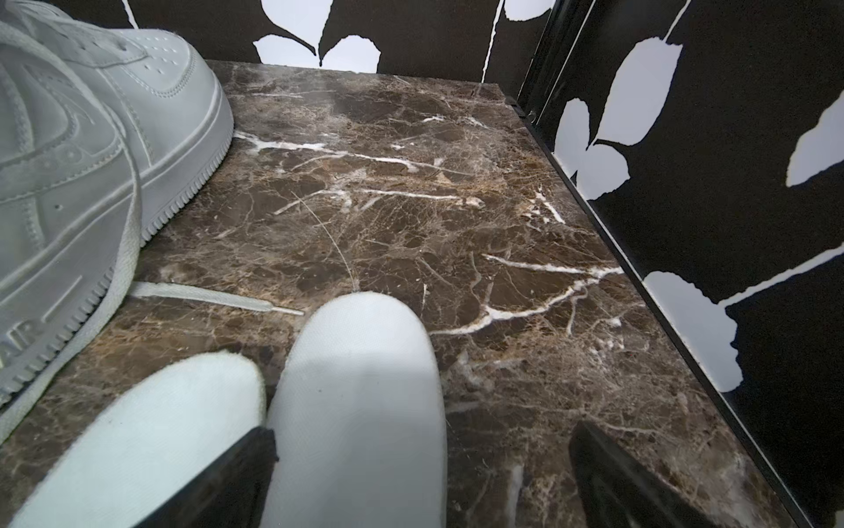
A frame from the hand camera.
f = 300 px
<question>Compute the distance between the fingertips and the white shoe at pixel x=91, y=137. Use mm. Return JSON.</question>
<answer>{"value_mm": 200}</answer>
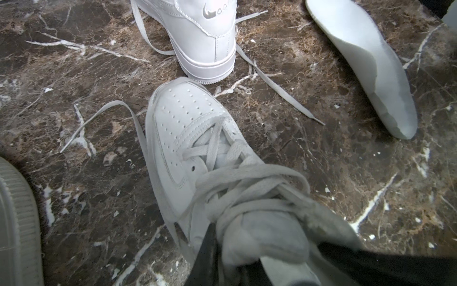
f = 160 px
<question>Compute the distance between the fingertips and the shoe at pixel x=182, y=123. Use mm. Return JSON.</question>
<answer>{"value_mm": 86}</answer>
